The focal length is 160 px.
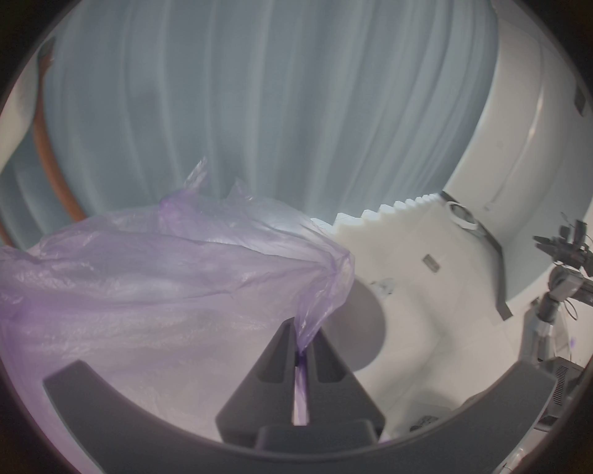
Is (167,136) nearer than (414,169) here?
Yes

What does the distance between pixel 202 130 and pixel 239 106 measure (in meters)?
0.110

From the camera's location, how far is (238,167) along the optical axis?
381mm

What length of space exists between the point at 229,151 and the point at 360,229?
762 mm

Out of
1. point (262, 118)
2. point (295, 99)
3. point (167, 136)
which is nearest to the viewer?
point (167, 136)

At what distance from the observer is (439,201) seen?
58.80 inches

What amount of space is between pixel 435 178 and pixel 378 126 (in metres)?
1.144

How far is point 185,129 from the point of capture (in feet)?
0.824

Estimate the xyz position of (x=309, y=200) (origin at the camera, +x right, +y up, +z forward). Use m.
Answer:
(0.043, 0.131, 0.563)

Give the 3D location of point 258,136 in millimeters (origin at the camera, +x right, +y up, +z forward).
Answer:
(-89, 233, 327)

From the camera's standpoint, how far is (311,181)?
502mm

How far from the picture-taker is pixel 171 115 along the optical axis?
0.200m

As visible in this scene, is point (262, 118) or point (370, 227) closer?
point (262, 118)

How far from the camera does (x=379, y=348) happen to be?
26.0 centimetres

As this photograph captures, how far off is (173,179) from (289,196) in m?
0.391

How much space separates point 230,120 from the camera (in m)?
0.306

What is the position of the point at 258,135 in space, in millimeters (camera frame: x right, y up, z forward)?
(-88, 234, 323)

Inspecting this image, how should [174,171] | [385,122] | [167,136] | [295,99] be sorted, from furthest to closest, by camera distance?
[385,122] → [295,99] → [174,171] → [167,136]

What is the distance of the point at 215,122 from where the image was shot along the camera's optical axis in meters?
0.316

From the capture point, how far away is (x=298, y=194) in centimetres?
56.1

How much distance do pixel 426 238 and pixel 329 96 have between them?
1089 mm

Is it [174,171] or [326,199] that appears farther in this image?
[326,199]

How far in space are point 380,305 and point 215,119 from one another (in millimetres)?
591
